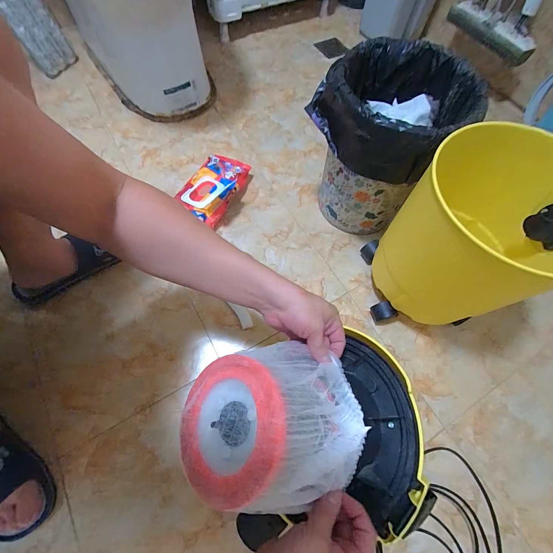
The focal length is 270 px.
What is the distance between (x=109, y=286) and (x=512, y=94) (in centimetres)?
124.5

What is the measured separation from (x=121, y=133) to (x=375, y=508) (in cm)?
94.4

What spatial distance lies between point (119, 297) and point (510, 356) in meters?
0.801

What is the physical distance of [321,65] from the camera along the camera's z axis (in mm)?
874

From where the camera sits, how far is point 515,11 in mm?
725

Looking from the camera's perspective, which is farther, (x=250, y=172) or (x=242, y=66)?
(x=242, y=66)

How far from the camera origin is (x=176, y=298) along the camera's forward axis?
1.888ft

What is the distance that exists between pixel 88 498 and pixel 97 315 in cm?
30.2

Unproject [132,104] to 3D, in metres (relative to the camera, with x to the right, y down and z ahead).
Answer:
(-0.412, -0.491, 0.787)

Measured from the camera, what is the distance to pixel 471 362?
1.765ft

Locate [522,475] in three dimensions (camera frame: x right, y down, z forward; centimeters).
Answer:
(41.2, 33.4, 46.1)

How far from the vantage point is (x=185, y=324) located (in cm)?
55.9

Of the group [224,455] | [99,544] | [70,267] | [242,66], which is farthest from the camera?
[242,66]

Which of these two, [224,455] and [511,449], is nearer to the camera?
[224,455]

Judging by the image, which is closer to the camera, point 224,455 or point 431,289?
point 224,455

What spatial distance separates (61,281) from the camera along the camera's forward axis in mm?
560

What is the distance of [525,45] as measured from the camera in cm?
72.6

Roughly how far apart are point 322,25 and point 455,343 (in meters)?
1.123

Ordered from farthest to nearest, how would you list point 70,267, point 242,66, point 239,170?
1. point 242,66
2. point 239,170
3. point 70,267

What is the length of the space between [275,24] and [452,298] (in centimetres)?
119.8

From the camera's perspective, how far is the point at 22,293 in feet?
1.765

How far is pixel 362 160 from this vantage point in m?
0.458

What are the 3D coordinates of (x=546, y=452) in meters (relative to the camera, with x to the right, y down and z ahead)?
(0.465, 0.303, 0.474)
